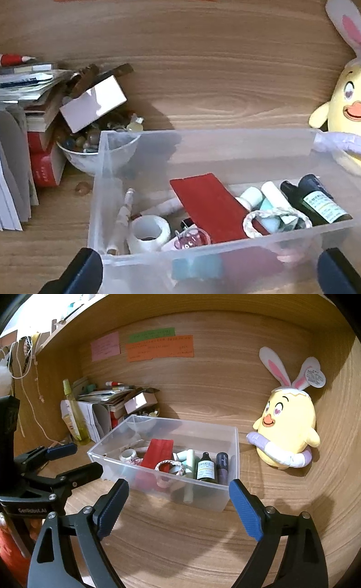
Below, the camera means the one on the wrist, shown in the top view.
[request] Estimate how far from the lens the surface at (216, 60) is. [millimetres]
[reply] The surface at (216, 60) sits about 378mm away.
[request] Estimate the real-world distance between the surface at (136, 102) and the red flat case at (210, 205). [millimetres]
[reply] 195mm
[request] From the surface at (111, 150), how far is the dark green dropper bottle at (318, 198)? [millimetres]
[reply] My estimate is 217mm.
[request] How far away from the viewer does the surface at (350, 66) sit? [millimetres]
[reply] It's 349mm away.
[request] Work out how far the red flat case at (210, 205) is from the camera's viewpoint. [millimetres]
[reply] The depth is 262mm.
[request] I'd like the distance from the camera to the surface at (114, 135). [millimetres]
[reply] About 283mm.
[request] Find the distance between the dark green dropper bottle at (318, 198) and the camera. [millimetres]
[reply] Close to 248mm.
